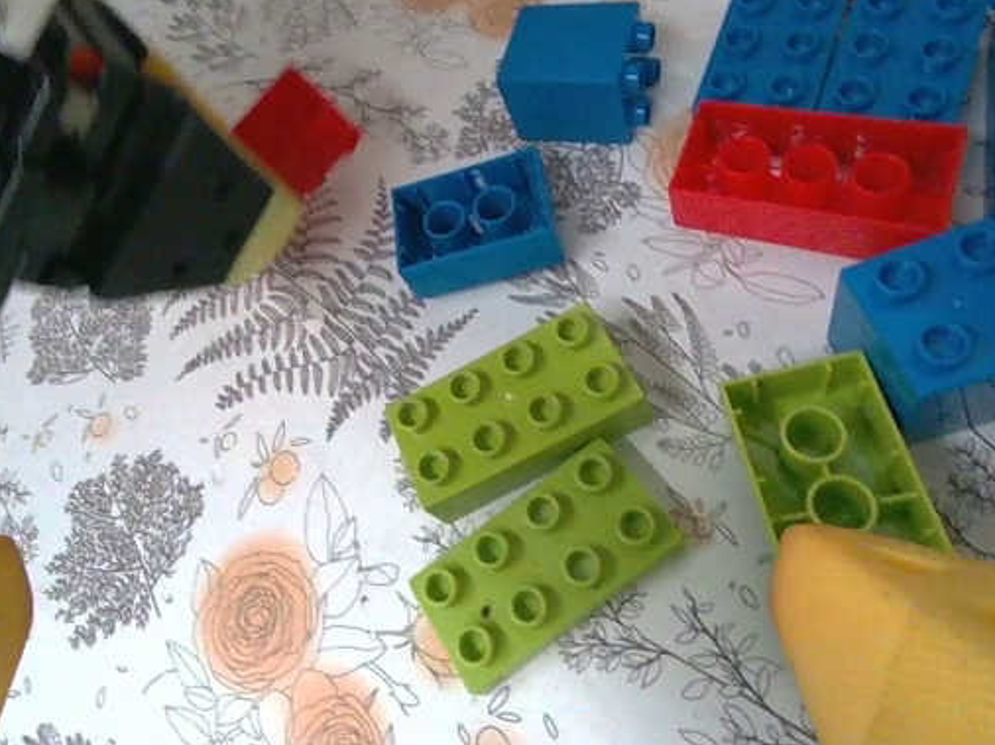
After a 90-degree counterclockwise rotation of the image, is the long red lego at [832, 183] positioned below or above the green lego at [492, 425]?
A: above
B: below
A
From the camera's perspective, should a hand pushing the long red lego at [832, 183] sideways away from the gripper start on its right or left side?
A: left
B: right
A
